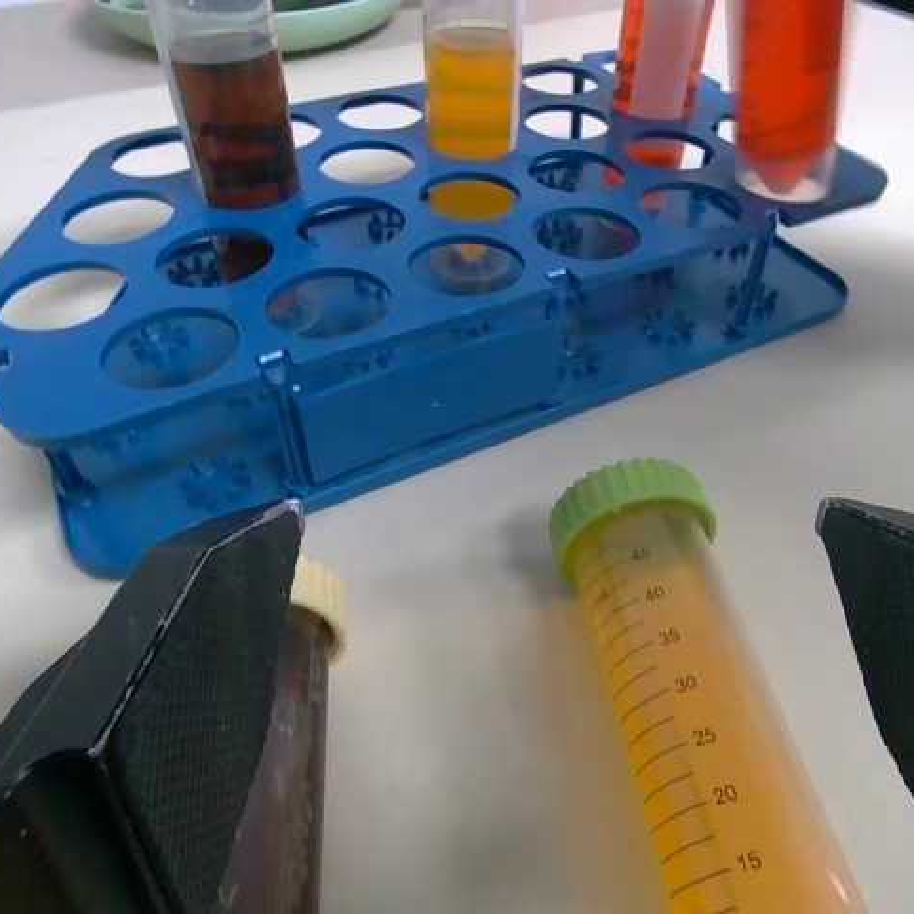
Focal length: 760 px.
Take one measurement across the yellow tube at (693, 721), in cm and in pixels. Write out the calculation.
Physical size ≈ 2.6 cm
Edges: (626, 748), (768, 692)
Apparent size = √((768 - 626)² + (748 - 692)²) = 153 px
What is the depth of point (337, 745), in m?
0.142
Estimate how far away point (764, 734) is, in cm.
12.2
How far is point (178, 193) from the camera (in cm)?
20.8
